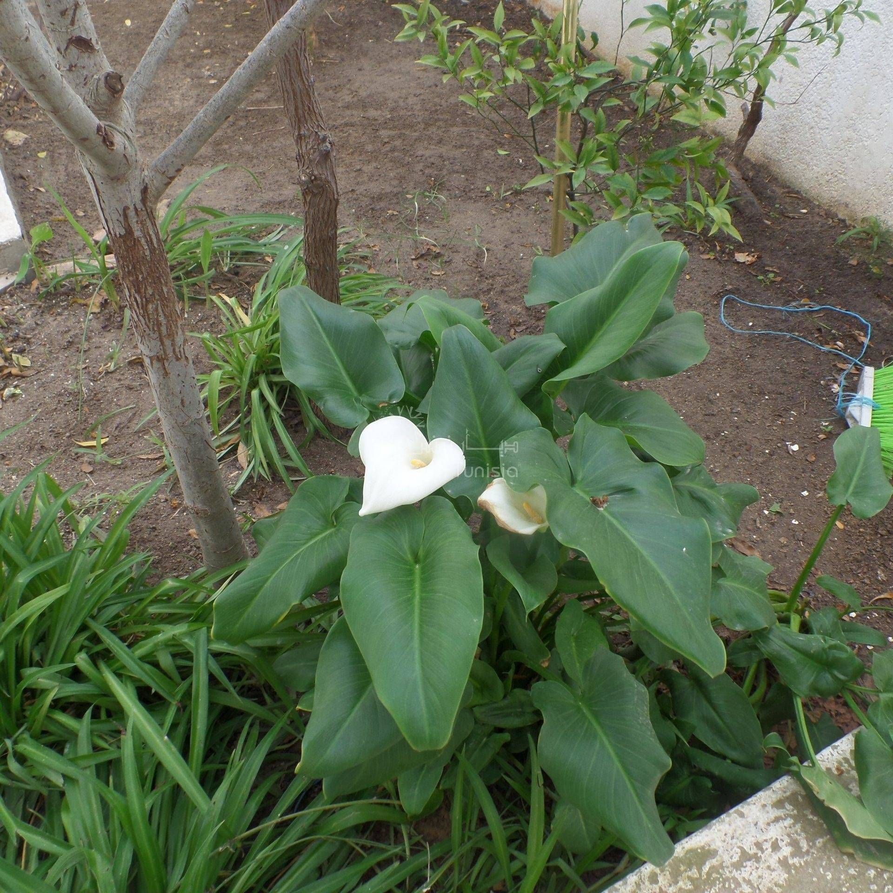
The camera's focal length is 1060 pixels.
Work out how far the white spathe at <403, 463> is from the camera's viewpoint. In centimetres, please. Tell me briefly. 141 cm, roughly.
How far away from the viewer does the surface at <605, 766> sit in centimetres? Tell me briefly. Maybe 138 cm.
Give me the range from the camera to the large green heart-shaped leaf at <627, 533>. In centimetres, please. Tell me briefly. About 133 cm.
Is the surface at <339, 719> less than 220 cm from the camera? yes
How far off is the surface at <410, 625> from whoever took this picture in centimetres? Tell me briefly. 129 cm from the camera.
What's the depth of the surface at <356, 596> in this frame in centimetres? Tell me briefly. Around 131 cm.
